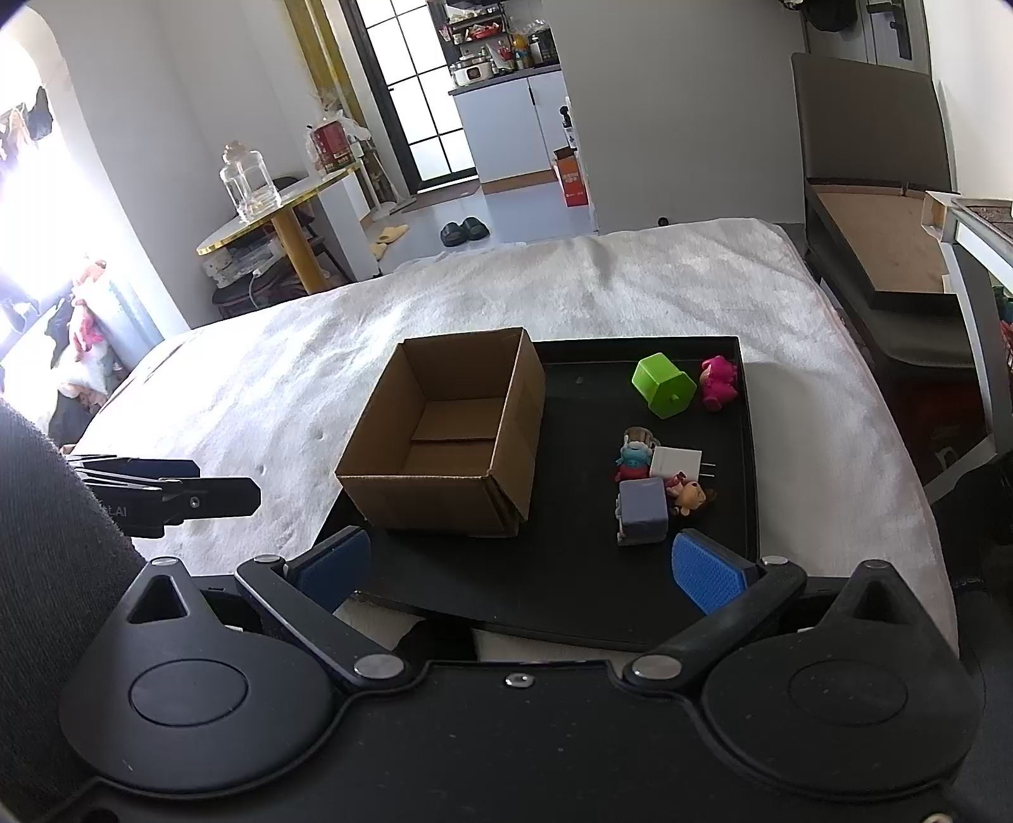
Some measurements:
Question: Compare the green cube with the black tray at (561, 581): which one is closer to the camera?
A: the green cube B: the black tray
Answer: B

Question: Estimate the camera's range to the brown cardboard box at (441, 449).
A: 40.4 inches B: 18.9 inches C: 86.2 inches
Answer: B

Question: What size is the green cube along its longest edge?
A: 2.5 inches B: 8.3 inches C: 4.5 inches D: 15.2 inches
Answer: A

